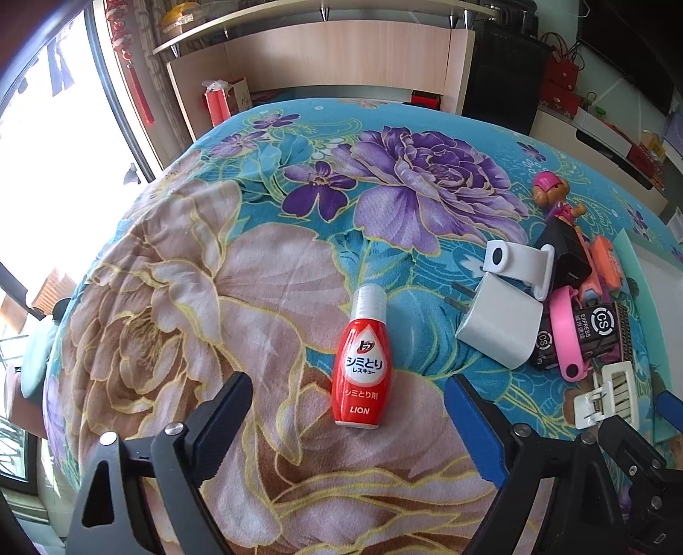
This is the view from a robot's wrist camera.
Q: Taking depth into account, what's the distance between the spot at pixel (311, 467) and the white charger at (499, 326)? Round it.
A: About 12cm.
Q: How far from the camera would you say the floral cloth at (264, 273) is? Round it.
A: About 16cm.
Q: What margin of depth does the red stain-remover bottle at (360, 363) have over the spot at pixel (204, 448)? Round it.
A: About 6cm.
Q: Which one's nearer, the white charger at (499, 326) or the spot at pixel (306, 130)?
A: The white charger at (499, 326).
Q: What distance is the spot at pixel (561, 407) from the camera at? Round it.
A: About 11cm.
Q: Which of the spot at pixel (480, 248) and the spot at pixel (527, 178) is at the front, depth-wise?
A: The spot at pixel (480, 248).
